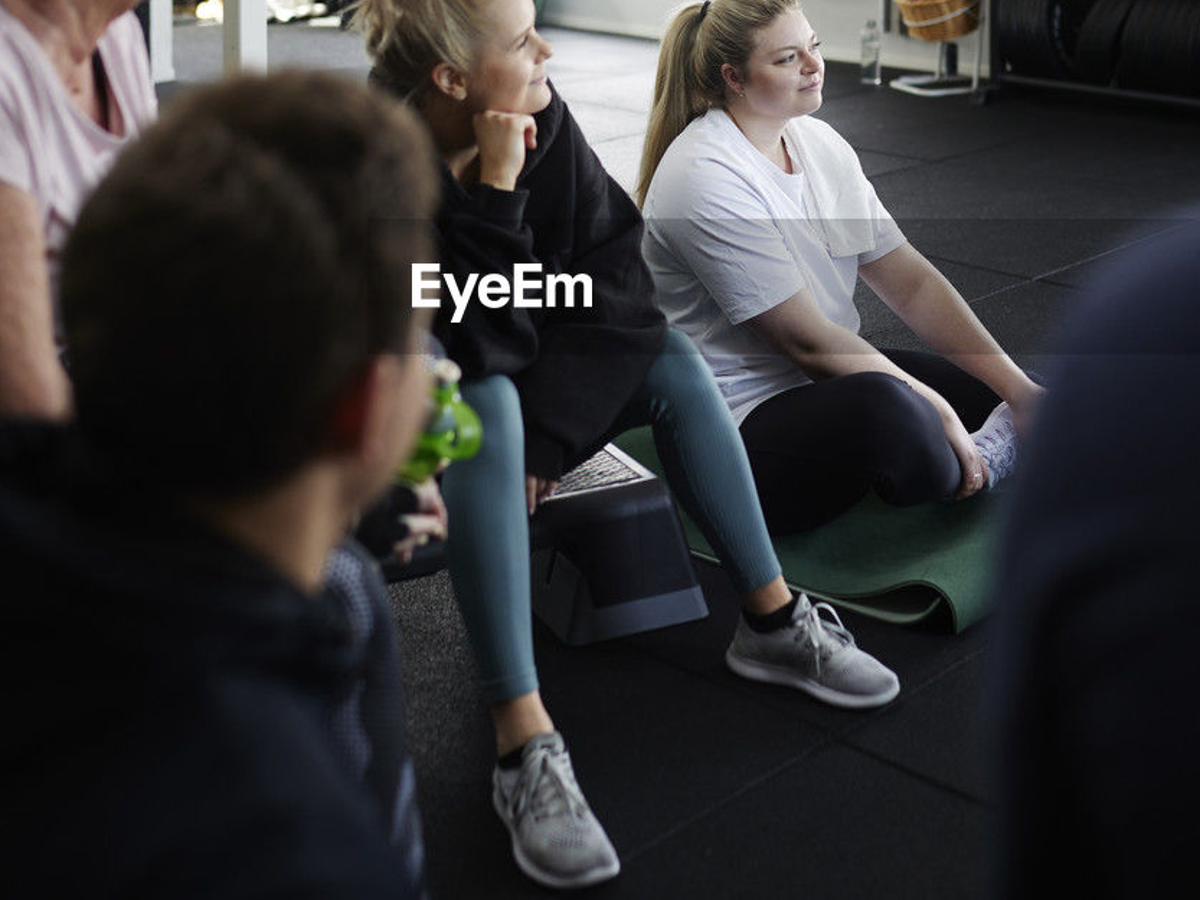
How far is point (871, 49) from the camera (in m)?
7.707
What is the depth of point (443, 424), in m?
1.783
